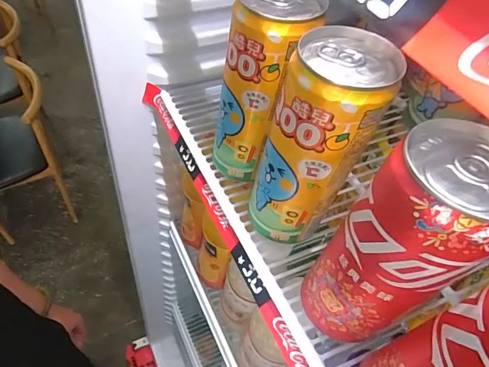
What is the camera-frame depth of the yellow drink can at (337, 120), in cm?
23.7
